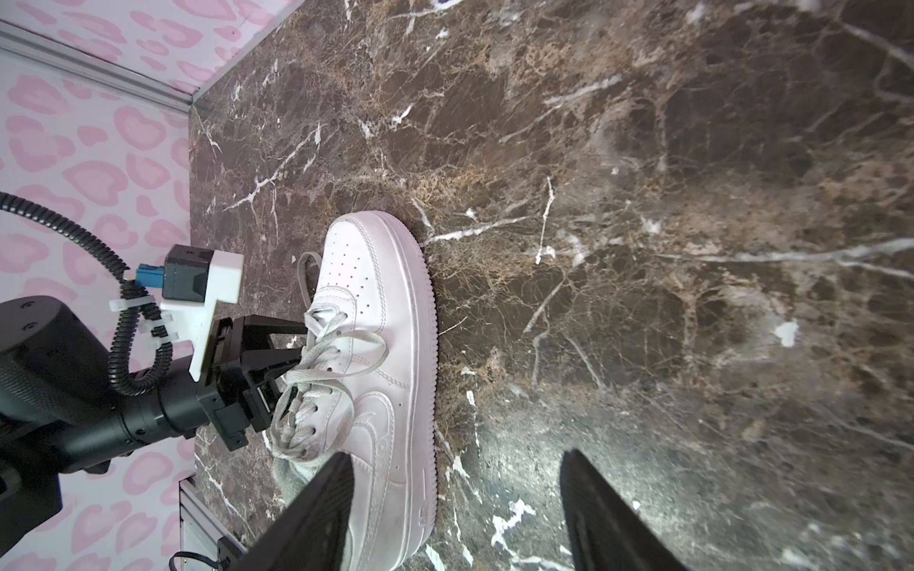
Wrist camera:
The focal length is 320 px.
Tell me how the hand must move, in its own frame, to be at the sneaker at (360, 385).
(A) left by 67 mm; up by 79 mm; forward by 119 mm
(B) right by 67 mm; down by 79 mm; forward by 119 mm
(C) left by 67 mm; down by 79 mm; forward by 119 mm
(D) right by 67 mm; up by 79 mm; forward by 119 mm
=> C
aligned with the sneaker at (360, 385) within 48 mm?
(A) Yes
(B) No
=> B
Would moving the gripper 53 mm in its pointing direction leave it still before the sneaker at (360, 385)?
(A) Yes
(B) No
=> A
